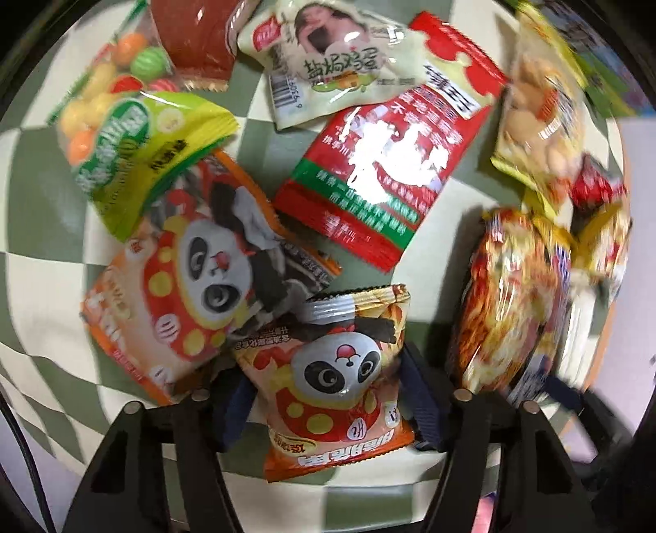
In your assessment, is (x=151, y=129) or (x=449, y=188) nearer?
(x=151, y=129)

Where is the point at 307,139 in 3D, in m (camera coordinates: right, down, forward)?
(-0.008, -0.055, 0.087)

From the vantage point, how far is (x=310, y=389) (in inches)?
3.59

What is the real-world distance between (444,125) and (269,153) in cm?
7.7

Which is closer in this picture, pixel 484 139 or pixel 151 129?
pixel 151 129

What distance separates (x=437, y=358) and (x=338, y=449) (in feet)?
0.24

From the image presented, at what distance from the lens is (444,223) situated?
104mm

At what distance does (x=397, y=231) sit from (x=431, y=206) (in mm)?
20

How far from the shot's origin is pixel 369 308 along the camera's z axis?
3.81 inches

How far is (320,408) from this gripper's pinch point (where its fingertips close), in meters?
0.04

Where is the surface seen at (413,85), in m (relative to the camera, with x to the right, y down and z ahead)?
(0.036, -0.082, 0.078)

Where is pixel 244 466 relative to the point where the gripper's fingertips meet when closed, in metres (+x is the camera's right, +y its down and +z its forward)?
(-0.065, 0.112, 0.017)

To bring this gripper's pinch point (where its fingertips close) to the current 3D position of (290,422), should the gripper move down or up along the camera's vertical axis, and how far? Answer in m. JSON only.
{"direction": "down", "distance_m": 0.025}

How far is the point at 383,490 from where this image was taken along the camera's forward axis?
0.18m

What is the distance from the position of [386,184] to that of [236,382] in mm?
96

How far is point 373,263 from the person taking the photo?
10.2cm

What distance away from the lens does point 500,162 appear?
3.69 inches

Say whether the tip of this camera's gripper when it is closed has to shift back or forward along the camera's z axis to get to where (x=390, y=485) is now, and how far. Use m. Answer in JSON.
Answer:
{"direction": "forward", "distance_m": 0.046}

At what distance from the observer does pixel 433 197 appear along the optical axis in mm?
97

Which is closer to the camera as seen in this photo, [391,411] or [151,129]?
[151,129]

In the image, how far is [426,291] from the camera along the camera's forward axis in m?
0.11

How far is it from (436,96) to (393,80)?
0.93 inches

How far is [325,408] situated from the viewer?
0.09 meters

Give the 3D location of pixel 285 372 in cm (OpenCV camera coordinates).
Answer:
(-1.6, 3.6, 9.1)

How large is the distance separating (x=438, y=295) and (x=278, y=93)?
114 millimetres
